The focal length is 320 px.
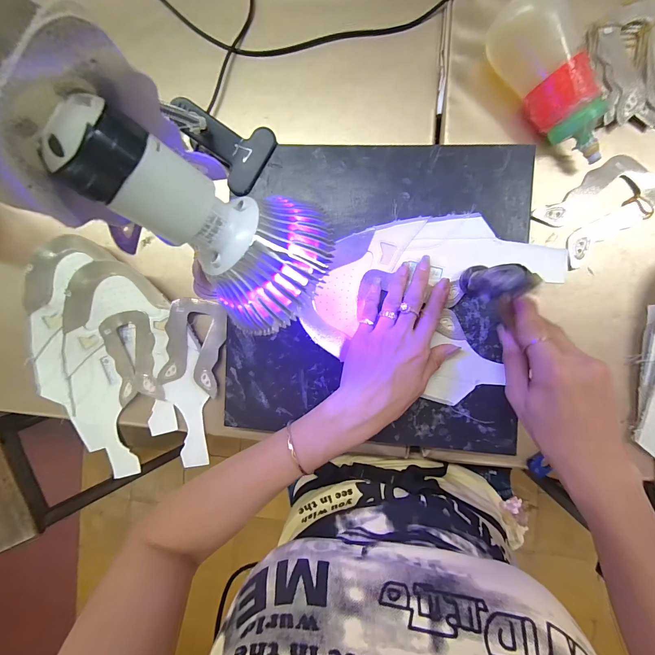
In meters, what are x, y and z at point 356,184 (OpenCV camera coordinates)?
(0.031, -0.149, 0.334)

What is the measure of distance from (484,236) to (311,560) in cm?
30.9

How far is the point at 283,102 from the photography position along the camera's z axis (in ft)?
1.197

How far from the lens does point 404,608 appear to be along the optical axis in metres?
0.182

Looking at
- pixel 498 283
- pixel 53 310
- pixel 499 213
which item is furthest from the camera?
pixel 53 310

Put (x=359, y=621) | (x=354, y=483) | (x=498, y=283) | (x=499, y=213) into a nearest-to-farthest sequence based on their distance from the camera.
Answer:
(x=359, y=621)
(x=498, y=283)
(x=499, y=213)
(x=354, y=483)

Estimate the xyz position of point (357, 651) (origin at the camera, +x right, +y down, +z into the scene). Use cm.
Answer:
(1.5, 16.6, 16.5)

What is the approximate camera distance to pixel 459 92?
0.341 meters

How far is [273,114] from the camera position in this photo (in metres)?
0.365

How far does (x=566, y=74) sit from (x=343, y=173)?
0.684 feet

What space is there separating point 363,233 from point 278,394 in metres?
0.191

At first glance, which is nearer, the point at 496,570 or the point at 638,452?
the point at 496,570

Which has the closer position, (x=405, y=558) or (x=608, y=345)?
(x=405, y=558)

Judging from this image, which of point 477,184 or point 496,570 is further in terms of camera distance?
point 477,184

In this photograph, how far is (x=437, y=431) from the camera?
331 mm

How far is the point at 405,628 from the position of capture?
17.4 cm

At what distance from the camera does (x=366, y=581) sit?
0.193 m

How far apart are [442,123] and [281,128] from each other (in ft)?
0.581

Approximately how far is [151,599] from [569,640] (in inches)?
10.85

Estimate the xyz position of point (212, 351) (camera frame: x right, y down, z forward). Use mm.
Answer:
(-134, 28, 373)

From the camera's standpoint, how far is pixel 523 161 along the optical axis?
0.315m

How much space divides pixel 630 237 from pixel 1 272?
75.2 cm

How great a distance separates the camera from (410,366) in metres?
0.286
